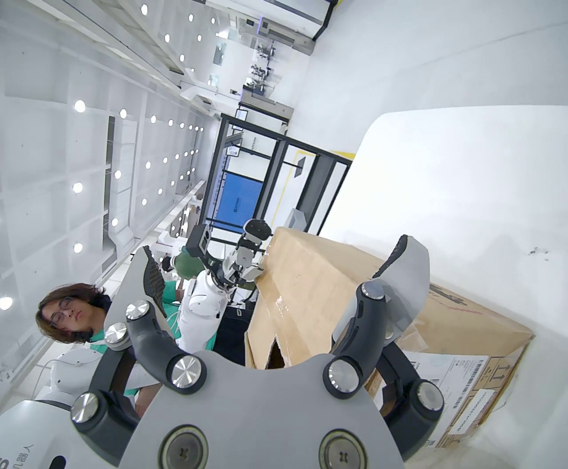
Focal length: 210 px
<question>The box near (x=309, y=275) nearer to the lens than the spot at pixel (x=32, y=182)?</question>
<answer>Yes.</answer>
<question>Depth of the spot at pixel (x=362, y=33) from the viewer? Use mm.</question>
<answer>2126 millimetres.</answer>
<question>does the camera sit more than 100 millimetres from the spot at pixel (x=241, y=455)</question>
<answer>No.</answer>
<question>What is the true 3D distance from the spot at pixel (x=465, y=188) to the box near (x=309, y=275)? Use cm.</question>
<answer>22.0 centimetres.</answer>
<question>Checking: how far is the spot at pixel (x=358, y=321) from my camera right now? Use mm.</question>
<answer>73 millimetres.</answer>
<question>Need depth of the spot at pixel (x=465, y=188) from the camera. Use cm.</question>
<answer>23.9 centimetres.</answer>
